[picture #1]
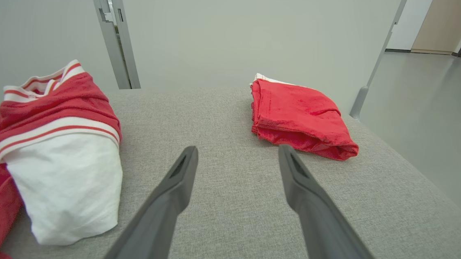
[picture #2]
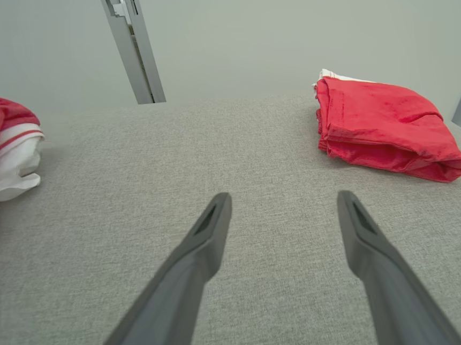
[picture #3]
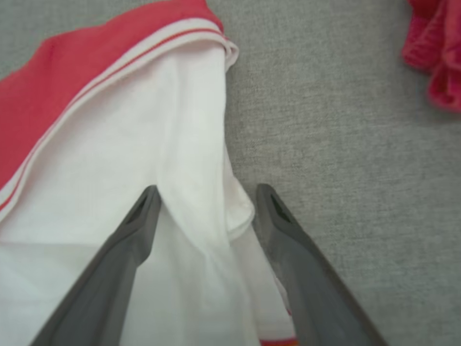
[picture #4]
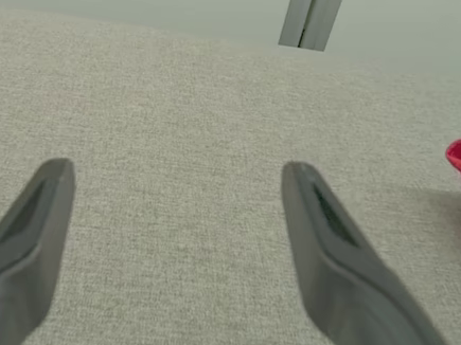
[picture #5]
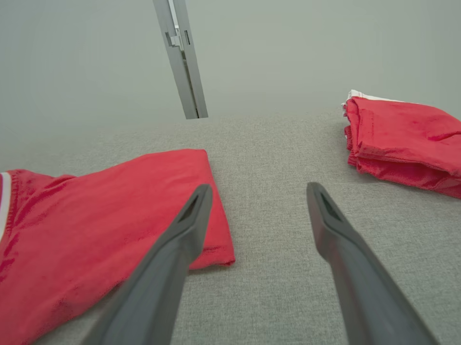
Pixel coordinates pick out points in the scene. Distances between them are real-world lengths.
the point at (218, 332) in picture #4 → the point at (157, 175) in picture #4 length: 98 millimetres
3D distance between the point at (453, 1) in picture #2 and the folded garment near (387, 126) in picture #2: 705 millimetres
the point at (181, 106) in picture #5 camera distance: 783 millimetres
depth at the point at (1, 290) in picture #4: 72 millimetres
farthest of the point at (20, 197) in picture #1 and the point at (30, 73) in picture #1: the point at (30, 73) in picture #1
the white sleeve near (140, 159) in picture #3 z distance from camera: 107 millimetres
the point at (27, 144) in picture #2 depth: 276 millimetres
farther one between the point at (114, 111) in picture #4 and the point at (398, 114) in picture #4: the point at (398, 114) in picture #4
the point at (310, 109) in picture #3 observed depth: 118 millimetres
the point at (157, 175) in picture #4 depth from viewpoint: 283 millimetres
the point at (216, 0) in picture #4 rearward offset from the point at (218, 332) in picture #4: 547 millimetres
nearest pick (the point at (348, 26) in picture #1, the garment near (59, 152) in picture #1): the garment near (59, 152) in picture #1
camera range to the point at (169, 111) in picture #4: 337 millimetres
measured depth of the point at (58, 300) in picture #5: 170 millimetres
